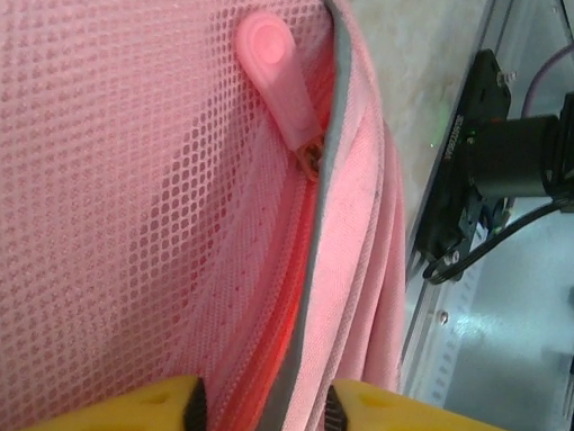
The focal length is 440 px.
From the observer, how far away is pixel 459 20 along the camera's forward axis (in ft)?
1.244

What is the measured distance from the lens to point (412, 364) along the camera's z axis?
1.109ft

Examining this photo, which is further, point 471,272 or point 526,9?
point 526,9

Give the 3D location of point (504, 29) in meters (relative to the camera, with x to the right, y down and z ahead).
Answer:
(0.210, -0.179, 0.445)

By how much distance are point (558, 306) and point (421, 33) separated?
0.467 m

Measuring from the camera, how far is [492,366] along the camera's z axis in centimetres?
45.2

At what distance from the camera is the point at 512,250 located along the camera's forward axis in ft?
1.578

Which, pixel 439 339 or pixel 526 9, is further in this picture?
pixel 526 9

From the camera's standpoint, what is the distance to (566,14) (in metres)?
0.579

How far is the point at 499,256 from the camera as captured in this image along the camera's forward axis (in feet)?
1.495

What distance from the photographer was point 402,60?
1.039 ft

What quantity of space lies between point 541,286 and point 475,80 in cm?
30.7

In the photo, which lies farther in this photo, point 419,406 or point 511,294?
point 511,294

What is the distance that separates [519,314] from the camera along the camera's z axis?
0.505 meters

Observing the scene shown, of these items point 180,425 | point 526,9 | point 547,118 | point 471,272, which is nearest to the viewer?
point 180,425

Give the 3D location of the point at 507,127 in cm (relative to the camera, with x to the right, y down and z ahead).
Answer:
(16.7, -6.7, 34.9)

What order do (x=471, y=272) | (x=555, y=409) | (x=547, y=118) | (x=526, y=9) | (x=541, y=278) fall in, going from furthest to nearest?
(x=555, y=409) > (x=541, y=278) > (x=526, y=9) > (x=471, y=272) > (x=547, y=118)

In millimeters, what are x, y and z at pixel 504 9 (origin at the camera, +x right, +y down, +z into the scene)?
(209, -198, 445)

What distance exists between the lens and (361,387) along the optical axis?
0.275ft

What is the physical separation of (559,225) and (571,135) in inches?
13.61

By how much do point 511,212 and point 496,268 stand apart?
0.058 meters

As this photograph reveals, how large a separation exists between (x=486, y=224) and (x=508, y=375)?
0.619ft

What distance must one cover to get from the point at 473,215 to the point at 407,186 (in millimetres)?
93
